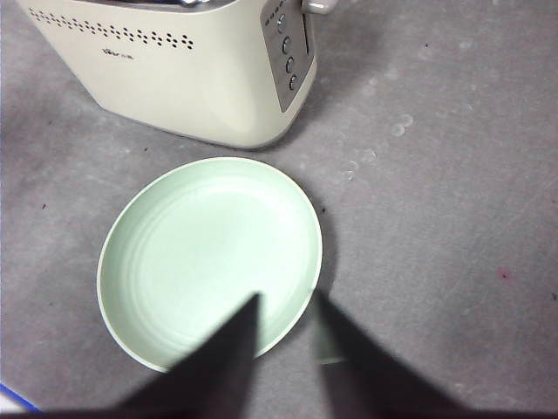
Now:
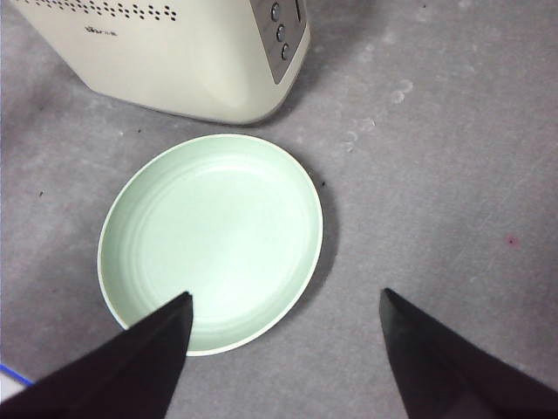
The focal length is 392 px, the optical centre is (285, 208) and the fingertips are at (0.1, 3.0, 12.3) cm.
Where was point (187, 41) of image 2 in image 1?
[201, 68]
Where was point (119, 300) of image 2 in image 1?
[117, 317]
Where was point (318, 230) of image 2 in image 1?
[317, 255]
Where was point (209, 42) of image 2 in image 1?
[222, 70]
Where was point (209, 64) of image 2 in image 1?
[220, 90]
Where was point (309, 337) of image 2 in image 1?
[303, 362]
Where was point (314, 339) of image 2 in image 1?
[308, 364]
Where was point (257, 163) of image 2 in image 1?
[260, 187]
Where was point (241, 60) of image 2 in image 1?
[251, 89]
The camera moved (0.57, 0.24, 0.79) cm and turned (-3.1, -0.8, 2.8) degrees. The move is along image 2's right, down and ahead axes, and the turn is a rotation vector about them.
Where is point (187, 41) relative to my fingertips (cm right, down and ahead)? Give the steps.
In image 1: (201, 68)
Lens distortion: small, but the point shifts too little to triangulate reliably
Estimated depth ≈ 29.9 cm
Right of the camera ≈ -7.4 cm
Down from the camera ≈ -12.6 cm
From the fingertips = (right, down, depth) − fingertips = (-7.4, -12.6, 29.9) − (0.1, 3.0, 12.3) = (-7.5, -15.6, 17.6) cm
Is that point where the fingertips would close? no
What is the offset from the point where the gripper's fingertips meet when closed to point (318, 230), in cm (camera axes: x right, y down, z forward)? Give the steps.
In image 1: (317, 255)
Lens distortion: small
With the camera's turn undone = (317, 255) rotated by (3.1, 0.8, -2.8) degrees = (324, 232)
Shift in x = 324 − 318 = 6 px, too small to triangulate
Estimated depth ≈ 31.7 cm
Right of the camera = (x − centre x) × depth ÷ focal length = (318 − 285) × 31.7 ÷ 392 = 2.7 cm
Down from the camera = (y − centre y) × depth ÷ focal length = (230 − 208) × 31.7 ÷ 392 = 1.8 cm
From the fingertips = (right, down, depth) − fingertips = (2.7, 1.8, 31.7) − (0.1, 3.0, 12.3) = (2.6, -1.2, 19.4) cm
Is that point where the fingertips would close? no
